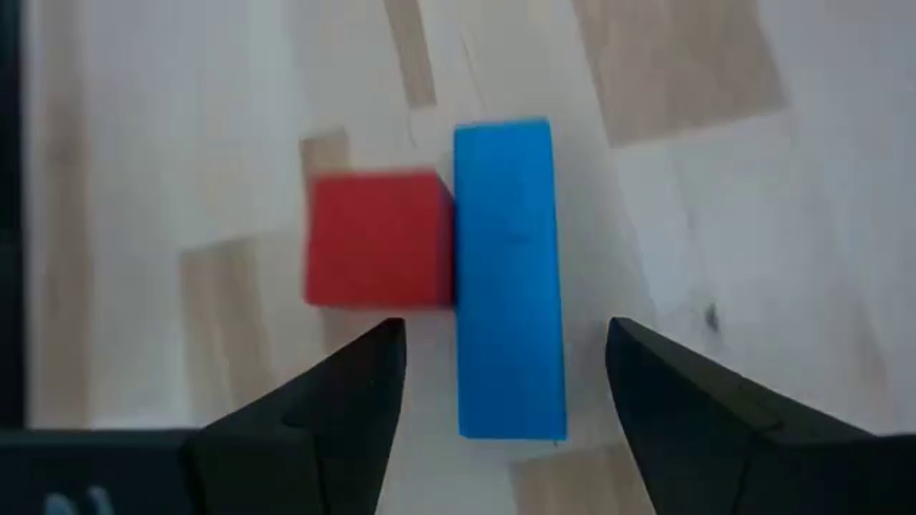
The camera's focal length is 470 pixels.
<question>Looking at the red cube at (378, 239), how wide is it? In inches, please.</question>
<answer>Roughly 1.3 in.</answer>
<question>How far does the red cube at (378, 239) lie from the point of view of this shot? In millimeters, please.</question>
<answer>About 100 mm.</answer>
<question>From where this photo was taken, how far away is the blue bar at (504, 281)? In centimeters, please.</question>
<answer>Depth: 10.8 cm.</answer>
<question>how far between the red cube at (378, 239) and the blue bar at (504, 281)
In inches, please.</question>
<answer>1.2 in or so.</answer>
